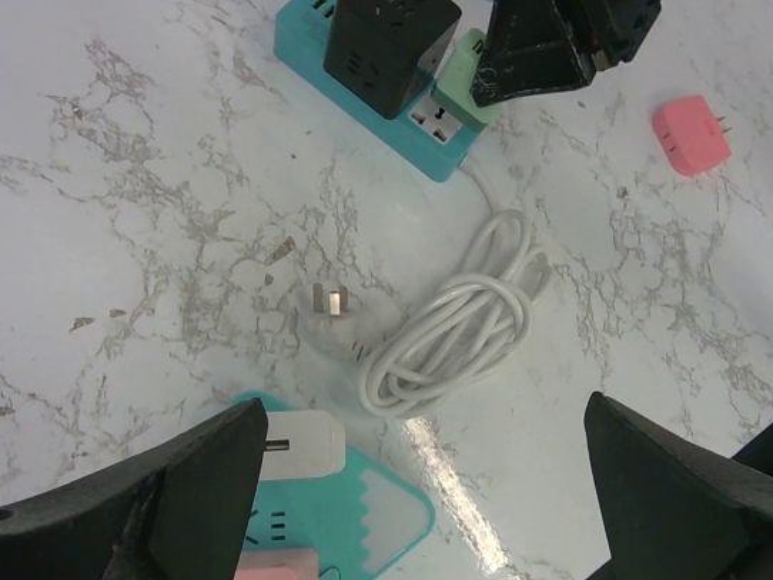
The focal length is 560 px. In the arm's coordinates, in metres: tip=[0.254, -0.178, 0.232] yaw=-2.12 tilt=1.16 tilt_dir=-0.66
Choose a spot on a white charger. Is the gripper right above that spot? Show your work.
White charger: at (305, 441)
Spot straight below the gripper: (347, 456)
Gap right in the picture ≈ -0.025 m
Gap up in the picture ≈ 0.003 m
Picture right, in the arm's axes = (cos(yaw), sin(yaw)) = (cos(-2.12), sin(-2.12)) = (-0.522, -0.853)
Picture up, in the arm's axes = (-sin(yaw), cos(yaw)) = (0.853, -0.522)
Move = gap right × picture right + gap up × picture up = -0.025 × (-0.522, -0.853) + 0.003 × (0.853, -0.522) = (0.016, 0.020) m
New position = tip + move = (0.254, -0.178) + (0.016, 0.020) = (0.270, -0.158) m
Length of the move = √(0.016² + 0.020²) = 0.026 m
Lined up (within 0.02 m)? 0.026 ≥ 0.02, so no
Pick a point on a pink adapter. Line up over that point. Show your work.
Pink adapter: at (689, 133)
Spot straight below the gripper: (347, 456)
Gap right in the picture ≈ 0.285 m
Gap up in the picture ≈ 0.279 m
Picture right, in the arm's axes = (cos(yaw), sin(yaw)) = (cos(-2.12), sin(-2.12)) = (-0.522, -0.853)
Picture up, in the arm's axes = (-sin(yaw), cos(yaw)) = (0.853, -0.522)
Move = gap right × picture right + gap up × picture up = 0.285 × (-0.522, -0.853) + 0.279 × (0.853, -0.522) = (0.089, -0.389) m
New position = tip + move = (0.254, -0.178) + (0.089, -0.389) = (0.343, -0.567) m
Length of the move = √(0.089² + (-0.389)²) = 0.399 m
Lined up before the move (within 0.02 m)? 0.399 ≥ 0.02, so no
